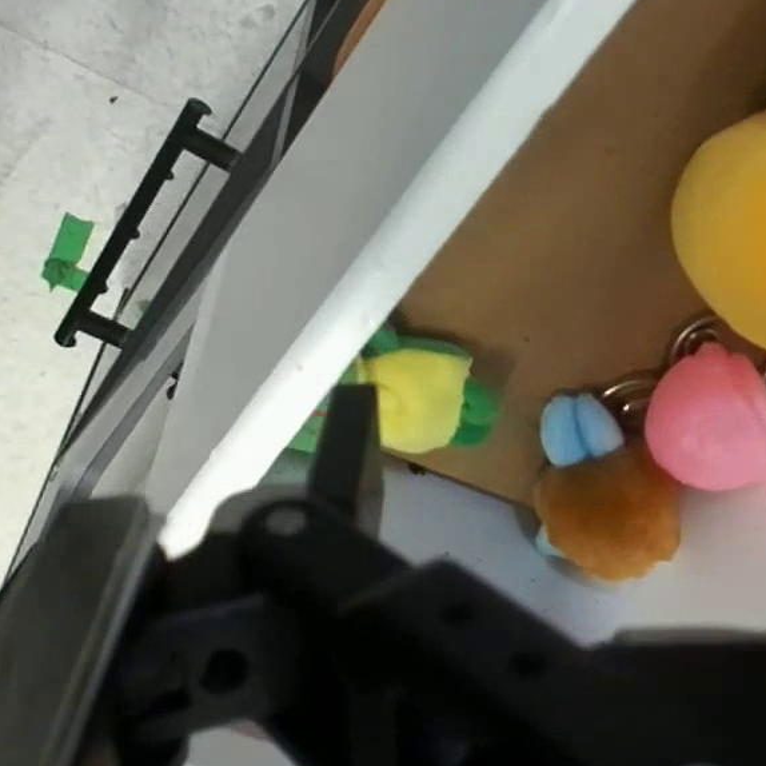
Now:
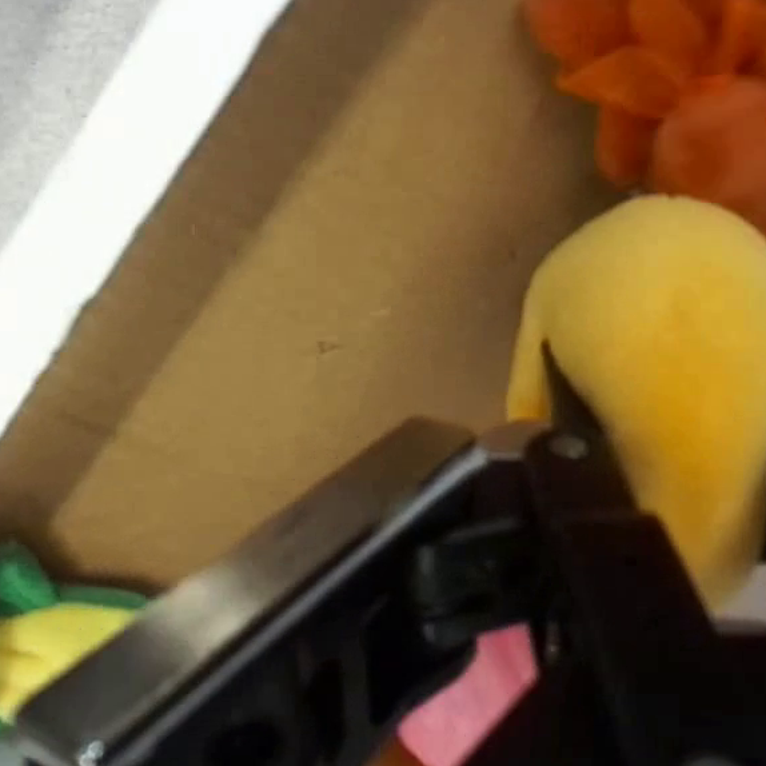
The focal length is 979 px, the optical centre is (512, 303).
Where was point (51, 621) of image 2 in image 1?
[399, 361]
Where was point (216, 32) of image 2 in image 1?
out of view
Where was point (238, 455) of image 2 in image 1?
[531, 240]
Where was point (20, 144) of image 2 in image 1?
out of view
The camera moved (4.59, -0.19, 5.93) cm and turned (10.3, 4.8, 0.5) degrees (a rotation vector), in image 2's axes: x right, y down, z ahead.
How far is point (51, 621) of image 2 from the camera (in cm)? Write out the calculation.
Same point in image 1: (399, 361)
Lens distortion: small
Without the rotation = (399, 361) rotated by (-10.3, -4.8, -0.5) degrees = (312, 545)
Shift in x = 312 − 51 = 261 px
Pixels from centre = 312 − 512 = -200 px
Depth = (focal length × move right − pixels from centre × move ahead) / shift = (979 × 4.59 − (-200) × 5.93) / 261 = (4493.61 − (-1186)) / 261 = 5679.61 / 261 = 21.8 cm
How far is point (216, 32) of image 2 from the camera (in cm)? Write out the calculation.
Same point in image 1: out of view, so can't triangulate
Estimated depth ≈ 12.2 cm
